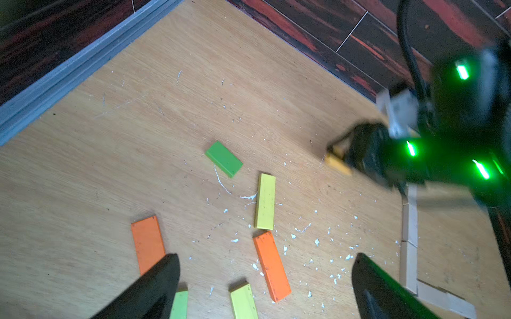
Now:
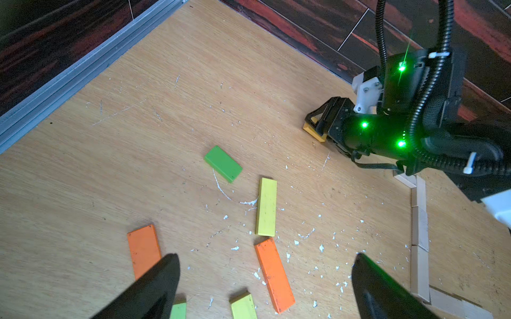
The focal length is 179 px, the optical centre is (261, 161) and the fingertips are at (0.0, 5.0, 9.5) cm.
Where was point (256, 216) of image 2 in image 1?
[255, 210]
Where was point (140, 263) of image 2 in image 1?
[143, 252]
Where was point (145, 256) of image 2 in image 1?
[148, 246]
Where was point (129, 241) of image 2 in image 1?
[133, 232]
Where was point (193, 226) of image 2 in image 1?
[194, 218]
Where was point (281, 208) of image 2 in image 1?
[279, 203]
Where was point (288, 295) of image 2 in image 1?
[284, 285]
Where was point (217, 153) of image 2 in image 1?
[217, 149]
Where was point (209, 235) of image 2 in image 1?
[209, 227]
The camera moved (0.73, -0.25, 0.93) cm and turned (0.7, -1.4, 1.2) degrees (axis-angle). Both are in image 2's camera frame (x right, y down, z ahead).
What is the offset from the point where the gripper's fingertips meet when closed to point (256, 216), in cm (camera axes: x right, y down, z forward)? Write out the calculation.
Match in image 1: (255, 210)
Lens distortion: small
Without the rotation = (255, 210) rotated by (-0.7, 1.4, -1.2) degrees = (260, 212)
Shift in x = 260 - 256 = 4 px, too small to triangulate
Depth by eye ≈ 29.7 cm
Right of the camera ≈ -0.8 cm
Down from the camera ≈ 8.6 cm
Offset = (right, down, depth) - fingertips = (-0.8, 8.6, 29.7) - (0.0, 5.0, 9.5) = (-0.8, 3.6, 20.2) cm
Between the fingers? no
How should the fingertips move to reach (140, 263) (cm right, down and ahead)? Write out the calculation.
Match in image 1: (143, 252)
Lens distortion: small, but non-square pixels can throw off triangulation
Depth by eye ≈ 21.4 cm
Right of the camera ≈ -14.5 cm
Down from the camera ≈ 11.4 cm
Offset = (right, down, depth) - fingertips = (-14.5, 11.4, 21.4) - (0.0, 5.0, 9.5) = (-14.5, 6.4, 11.9) cm
Between the fingers? no
